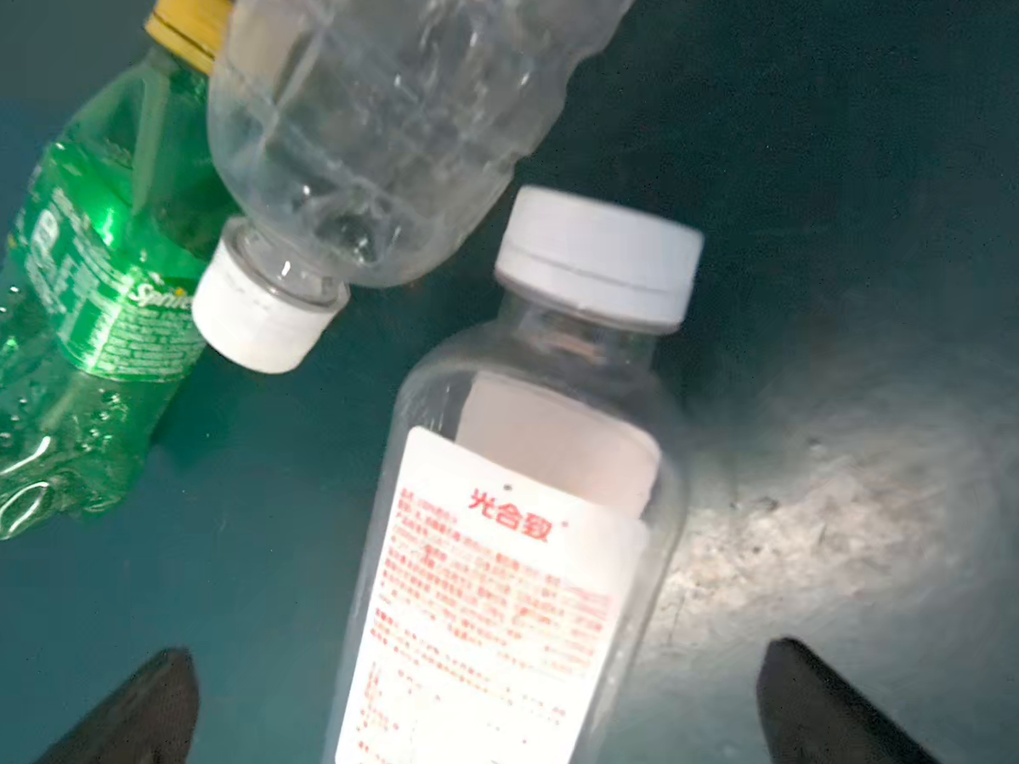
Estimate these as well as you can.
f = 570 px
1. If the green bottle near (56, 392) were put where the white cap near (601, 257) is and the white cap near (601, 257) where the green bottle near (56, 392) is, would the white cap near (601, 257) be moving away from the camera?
Yes
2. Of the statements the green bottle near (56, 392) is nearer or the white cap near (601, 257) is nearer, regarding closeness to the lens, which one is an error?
The green bottle is nearer
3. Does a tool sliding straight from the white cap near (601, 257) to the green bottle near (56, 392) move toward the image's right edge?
No
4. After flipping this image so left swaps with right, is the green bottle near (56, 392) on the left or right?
Right
